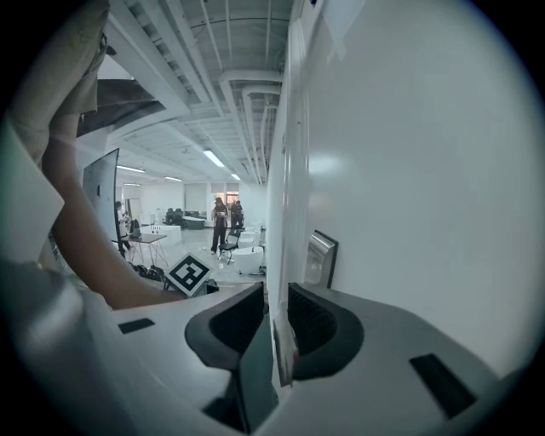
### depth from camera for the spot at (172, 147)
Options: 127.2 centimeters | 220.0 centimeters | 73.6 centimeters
220.0 centimeters

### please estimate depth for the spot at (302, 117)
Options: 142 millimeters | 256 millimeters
256 millimeters

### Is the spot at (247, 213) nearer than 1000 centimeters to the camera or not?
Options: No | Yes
Yes

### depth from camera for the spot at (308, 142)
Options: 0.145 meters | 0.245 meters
0.245 meters

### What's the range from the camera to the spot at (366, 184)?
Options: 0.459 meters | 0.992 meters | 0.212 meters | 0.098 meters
0.098 meters

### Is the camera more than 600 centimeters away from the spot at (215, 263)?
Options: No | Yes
No

